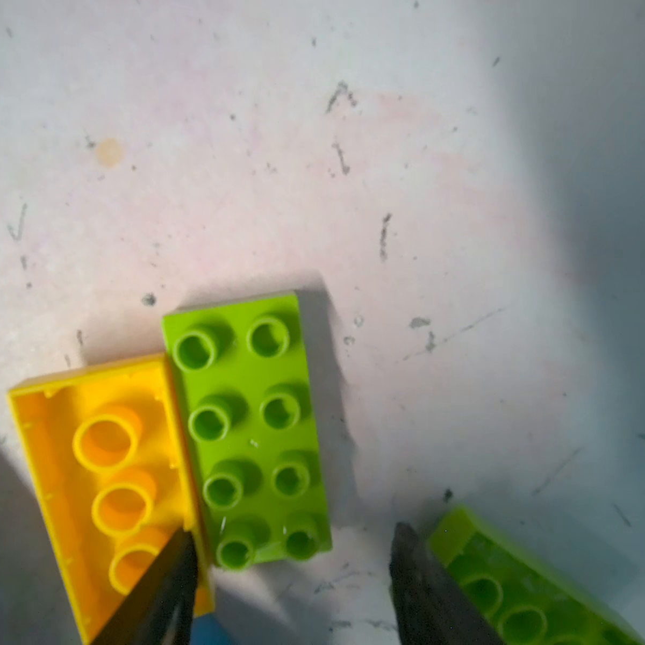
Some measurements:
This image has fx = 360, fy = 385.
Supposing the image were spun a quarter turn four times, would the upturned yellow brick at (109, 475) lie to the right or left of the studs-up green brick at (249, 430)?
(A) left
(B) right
A
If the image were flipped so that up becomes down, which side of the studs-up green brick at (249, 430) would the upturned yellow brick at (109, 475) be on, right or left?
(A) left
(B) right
A
